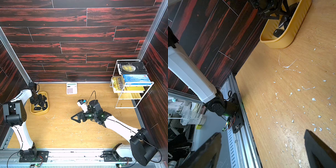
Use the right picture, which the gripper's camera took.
How much higher or lower than the tool line is the storage box at (284, 39), as seen by the wrist camera in metres? up by 0.069 meters
Tool tip moves 0.15 meters along its heading. Still short of the storage box at (284, 39) afterwards? yes
How far left/right must the TCP travel to sit in line with the storage box at (284, 39) in metres? right by 0.085 meters
